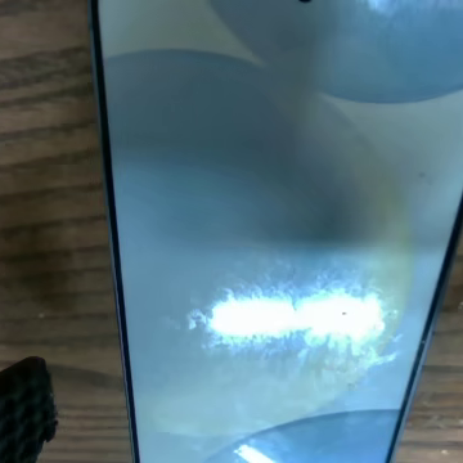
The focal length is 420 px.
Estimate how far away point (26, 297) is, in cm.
10.8
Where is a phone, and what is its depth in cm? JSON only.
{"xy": [296, 111], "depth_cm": 7.7}
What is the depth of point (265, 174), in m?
0.083
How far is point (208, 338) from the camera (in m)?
0.101
